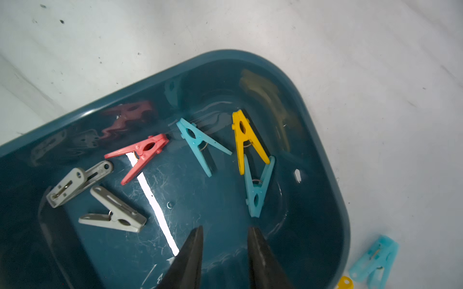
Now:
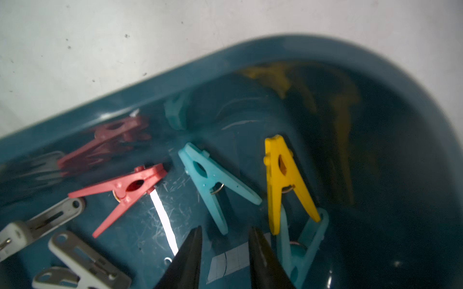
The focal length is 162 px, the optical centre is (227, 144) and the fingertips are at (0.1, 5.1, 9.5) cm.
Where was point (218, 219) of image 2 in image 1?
[205, 167]
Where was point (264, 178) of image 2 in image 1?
[233, 139]
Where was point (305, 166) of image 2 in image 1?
[259, 130]
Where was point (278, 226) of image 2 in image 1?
[243, 167]
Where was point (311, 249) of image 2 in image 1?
[265, 181]
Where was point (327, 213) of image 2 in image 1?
[274, 157]
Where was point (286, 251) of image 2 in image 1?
[249, 183]
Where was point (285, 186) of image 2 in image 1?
[245, 141]
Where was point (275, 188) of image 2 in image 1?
[239, 142]
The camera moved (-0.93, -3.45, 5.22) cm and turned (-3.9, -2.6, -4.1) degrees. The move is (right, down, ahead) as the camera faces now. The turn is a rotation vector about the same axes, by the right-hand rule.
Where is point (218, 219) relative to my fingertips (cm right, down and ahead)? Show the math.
Same point in image 1: (205, 167)
Lens distortion: small
Corrected for the turn = (205, 167) rotated by (3.9, 2.6, 4.1) degrees = (211, 154)
Shift in y = 154 - 219 = -65 px
Pixels from centre = 154 - 144 = 10 px
Depth = (focal length * move down - pixels from centre * move ahead) / shift = (162 * (-3.45) - 10 * 5.22) / (-65) = (-558.9 - 52.2) / (-65) = -611.1 / (-65) = 9.4 cm
Right of the camera: about -0.5 cm
Down from the camera: about 4.1 cm
From the fingertips = (right, down, depth) - fingertips = (-0.5, 4.1, 9.4) - (0.1, 5.1, 9.5) = (-0.6, -1.0, -0.1) cm
Between the fingers? yes
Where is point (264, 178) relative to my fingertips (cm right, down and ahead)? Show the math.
Same point in image 1: (233, 139)
Lens distortion: small
Corrected for the turn = (233, 139) rotated by (3.9, 2.6, 4.1) degrees = (241, 129)
Shift in y = 129 - 178 = -49 px
Pixels from centre = 129 - 144 = -15 px
Depth = (focal length * move down - pixels from centre * move ahead) / shift = (162 * (-3.45) - (-15) * 5.22) / (-49) = (-558.9 - (-78.3)) / (-49) = -480.6 / (-49) = 9.8 cm
Right of the camera: about 2.3 cm
Down from the camera: about 1.9 cm
From the fingertips = (right, down, depth) - fingertips = (2.3, 1.9, 9.8) - (0.1, 5.1, 9.5) = (2.2, -3.2, 0.3) cm
Between the fingers? no
